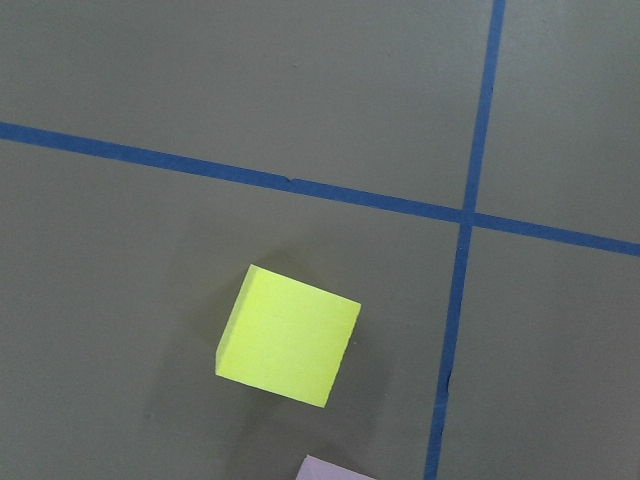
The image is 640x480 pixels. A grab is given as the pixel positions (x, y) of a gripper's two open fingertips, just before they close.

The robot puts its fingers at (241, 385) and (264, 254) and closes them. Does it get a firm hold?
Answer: Yes

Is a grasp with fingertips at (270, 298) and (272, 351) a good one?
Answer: No

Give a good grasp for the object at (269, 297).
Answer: [[217, 305], [347, 351]]

